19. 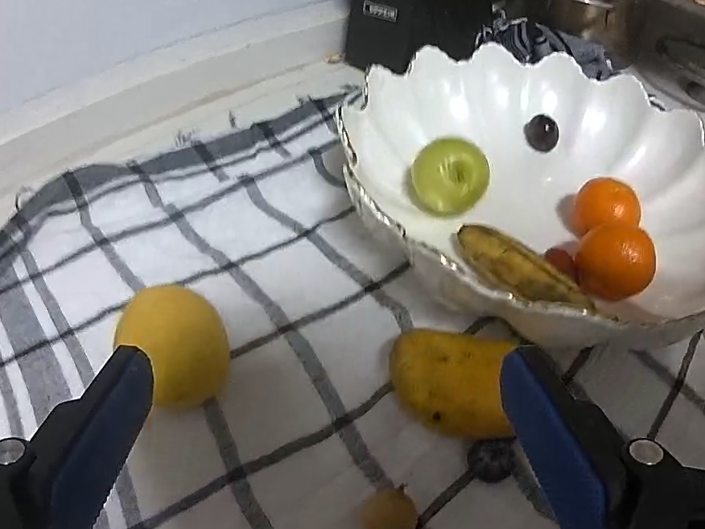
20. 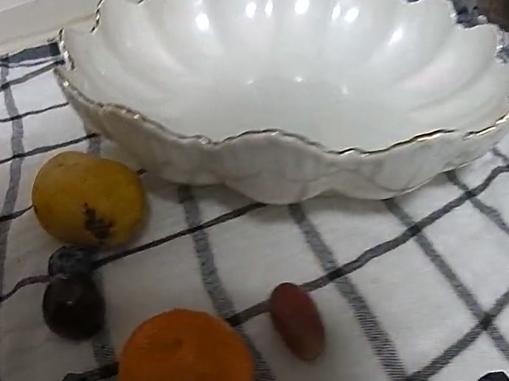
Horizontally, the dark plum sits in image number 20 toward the left.
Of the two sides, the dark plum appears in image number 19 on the right.
